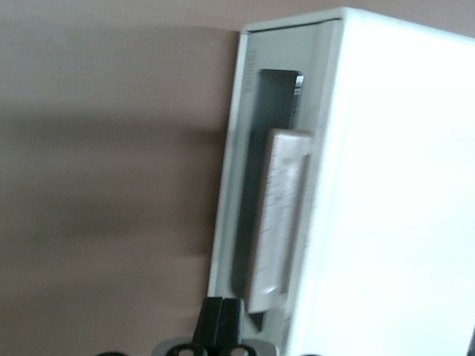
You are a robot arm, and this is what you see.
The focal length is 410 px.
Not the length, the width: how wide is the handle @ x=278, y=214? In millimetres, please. 31 mm
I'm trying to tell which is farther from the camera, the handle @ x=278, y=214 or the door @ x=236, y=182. the door
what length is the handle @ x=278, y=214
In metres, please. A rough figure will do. 0.14 m
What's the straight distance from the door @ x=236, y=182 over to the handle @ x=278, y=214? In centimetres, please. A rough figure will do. 14 cm
